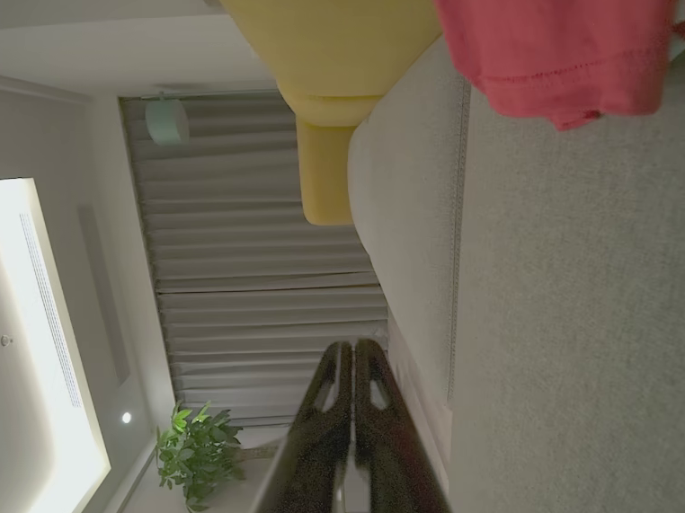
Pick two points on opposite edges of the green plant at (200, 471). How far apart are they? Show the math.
Physical size ≈ 71.7 cm
Endpoints: (196, 414), (203, 510)
Size in pixels = sqrt((203 - 196)^2 + (510 - 414)^2) = 96 px
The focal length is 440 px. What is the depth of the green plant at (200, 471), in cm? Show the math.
Depth = focal length * physical size / size in pixels = 440 * 71.7 / 96 = 328.6 cm
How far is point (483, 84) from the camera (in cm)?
23.4
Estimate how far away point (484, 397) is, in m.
0.319
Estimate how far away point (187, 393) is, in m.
4.116
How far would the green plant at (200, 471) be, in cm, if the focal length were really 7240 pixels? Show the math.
Depth = focal length * physical size / size in pixels = 7240 * 71.7 / 96 = 5407.4 cm
